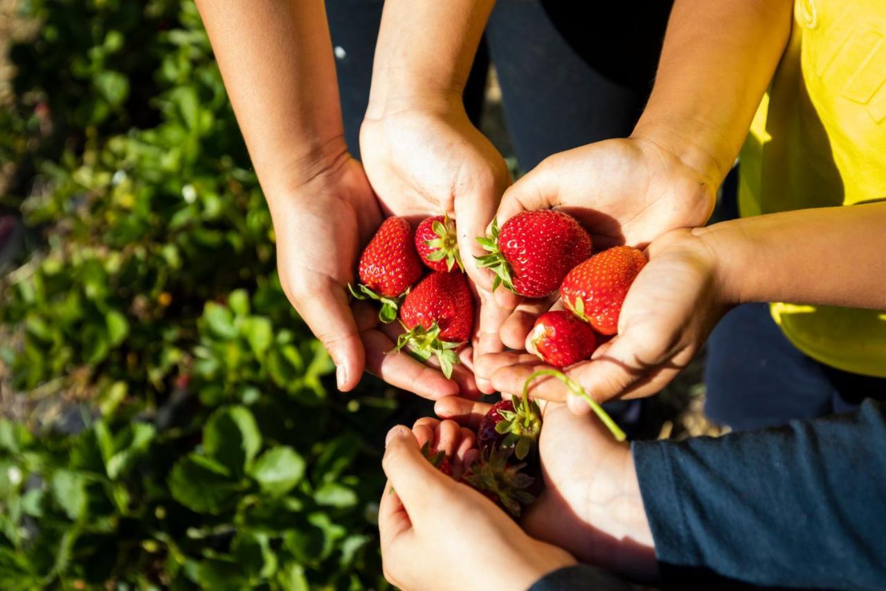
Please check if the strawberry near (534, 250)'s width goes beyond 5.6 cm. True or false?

False

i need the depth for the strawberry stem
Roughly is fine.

About 43 cm

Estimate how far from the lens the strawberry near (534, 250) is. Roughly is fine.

About 48 cm

